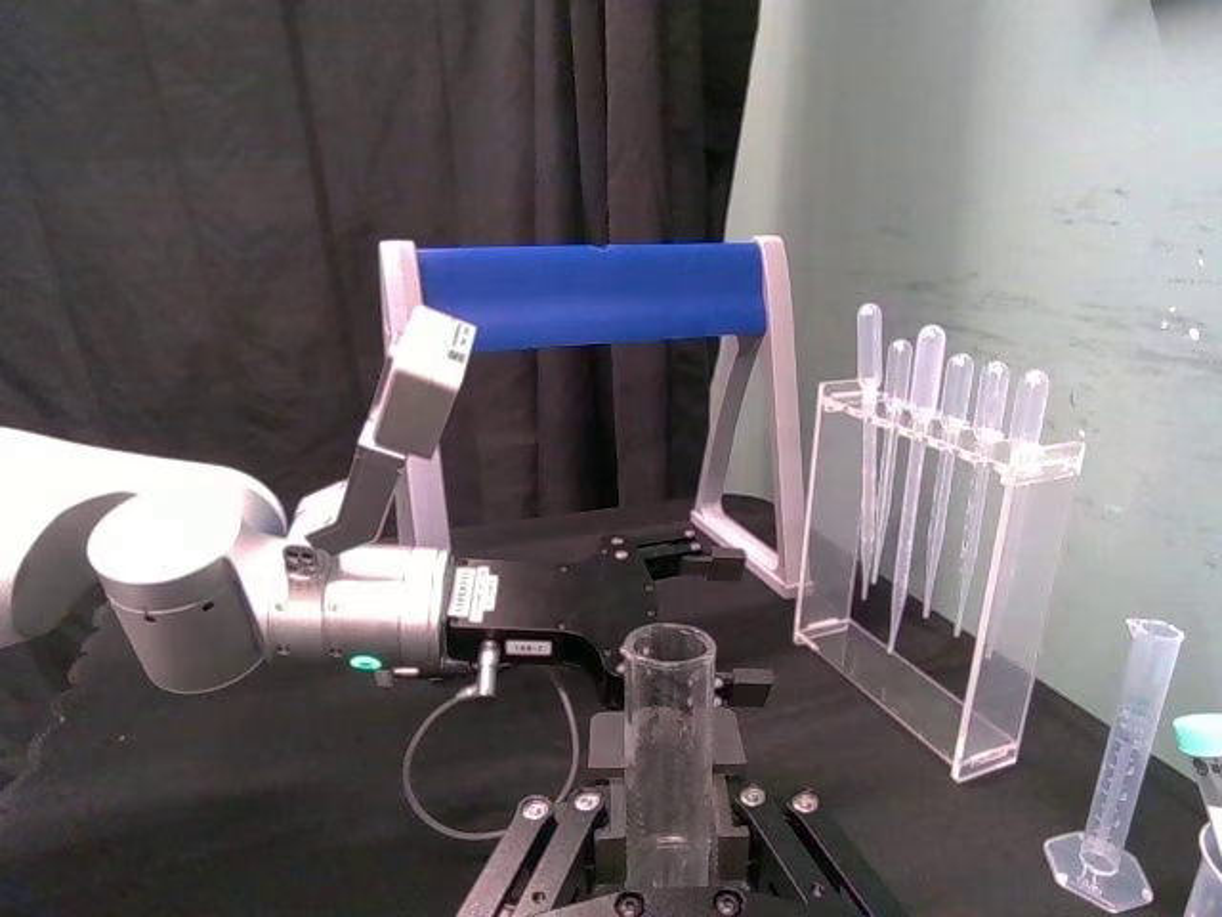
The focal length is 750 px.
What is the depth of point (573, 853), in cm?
13.6
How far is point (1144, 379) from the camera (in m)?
0.677
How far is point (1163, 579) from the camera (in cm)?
68.1
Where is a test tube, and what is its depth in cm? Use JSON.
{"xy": [684, 812], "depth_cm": 14.1}
